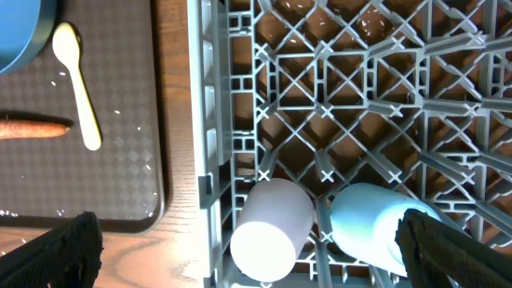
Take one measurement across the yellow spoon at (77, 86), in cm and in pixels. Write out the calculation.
True size ≈ 15.8 cm
Edges: (59, 25), (97, 149)
Size in the image = √((97 − 59)² + (149 − 25)²) = 130 px
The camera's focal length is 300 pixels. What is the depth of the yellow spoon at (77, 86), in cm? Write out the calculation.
Distance from the camera = focal length × true size / size in the image = 300 × 15.8 / 130 = 36.5 cm
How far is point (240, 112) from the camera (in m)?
0.345
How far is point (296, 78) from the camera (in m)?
0.319
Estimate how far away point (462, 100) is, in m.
0.302
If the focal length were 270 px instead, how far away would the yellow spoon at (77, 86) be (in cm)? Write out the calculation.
Distance from the camera = focal length × true size / size in the image = 270 × 15.8 / 130 = 32.8 cm
